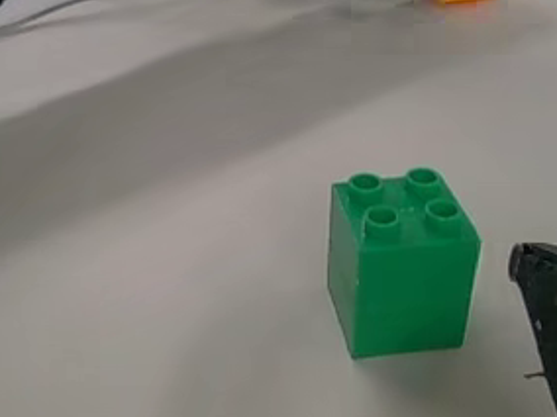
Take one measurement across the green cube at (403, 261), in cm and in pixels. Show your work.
Actual span ≈ 4.8 cm
Endpoints: (397, 178), (410, 352)
Span in pixels = √((410 − 397)² + (352 − 178)²) = 174 px
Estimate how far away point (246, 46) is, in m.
0.389
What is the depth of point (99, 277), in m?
0.247
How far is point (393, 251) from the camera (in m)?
0.192
